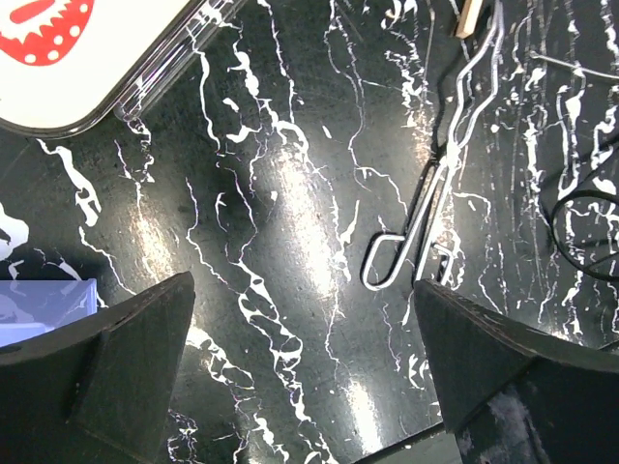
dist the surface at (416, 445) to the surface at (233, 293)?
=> 235 millimeters
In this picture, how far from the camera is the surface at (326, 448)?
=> 333 millimeters
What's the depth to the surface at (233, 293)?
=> 281 millimeters
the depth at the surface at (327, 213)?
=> 285 millimeters
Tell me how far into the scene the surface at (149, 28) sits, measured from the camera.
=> 223 millimeters
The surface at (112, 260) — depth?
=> 254 millimeters
